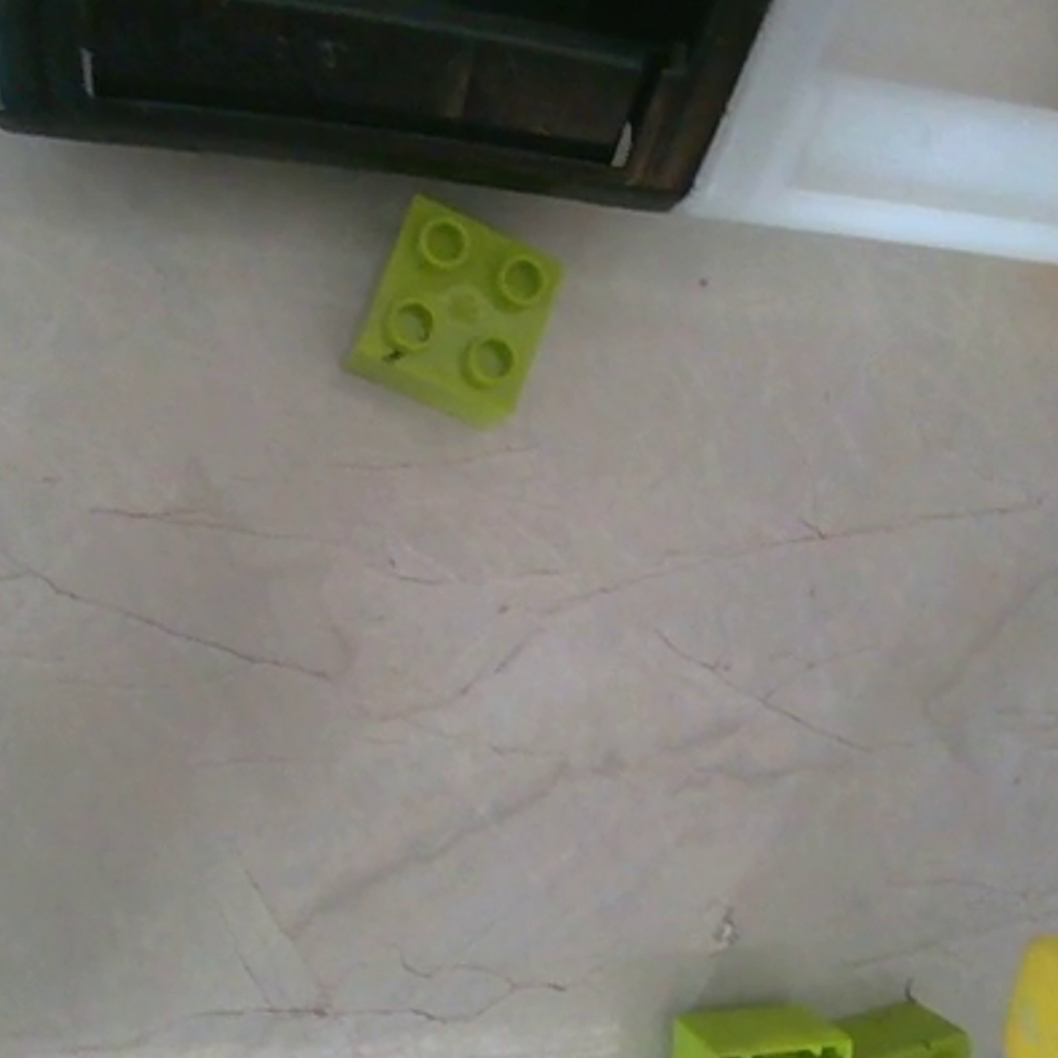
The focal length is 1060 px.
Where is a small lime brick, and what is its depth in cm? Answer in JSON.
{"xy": [460, 312], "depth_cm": 19.5}
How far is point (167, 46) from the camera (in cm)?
16.2
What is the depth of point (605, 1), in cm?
18.1
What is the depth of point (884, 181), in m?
0.197
